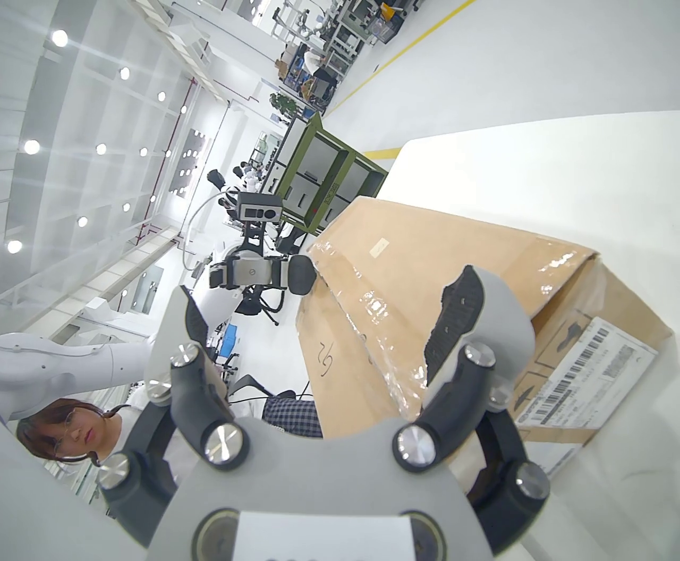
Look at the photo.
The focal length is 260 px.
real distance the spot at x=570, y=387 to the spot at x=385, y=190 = 60 cm
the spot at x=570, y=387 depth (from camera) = 14 cm
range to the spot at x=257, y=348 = 316 cm
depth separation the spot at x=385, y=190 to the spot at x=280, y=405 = 26 cm
